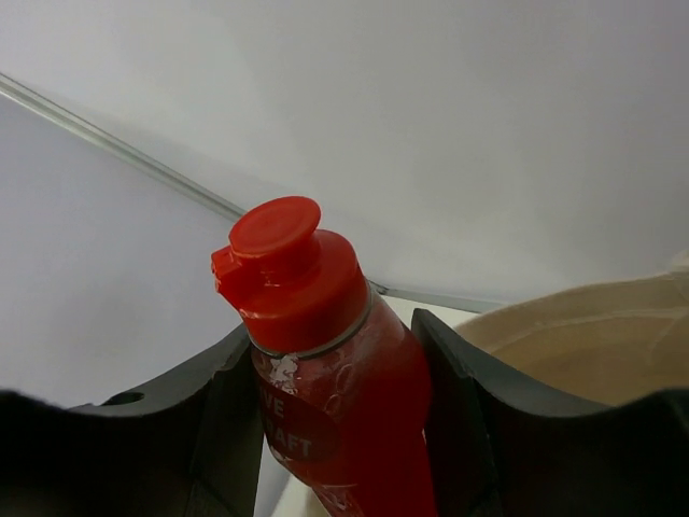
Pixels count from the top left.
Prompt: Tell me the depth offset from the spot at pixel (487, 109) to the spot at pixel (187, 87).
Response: by 19.9 cm

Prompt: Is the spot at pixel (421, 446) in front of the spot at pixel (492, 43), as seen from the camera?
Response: Yes

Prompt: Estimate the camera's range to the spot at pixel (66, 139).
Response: About 79.5 cm.

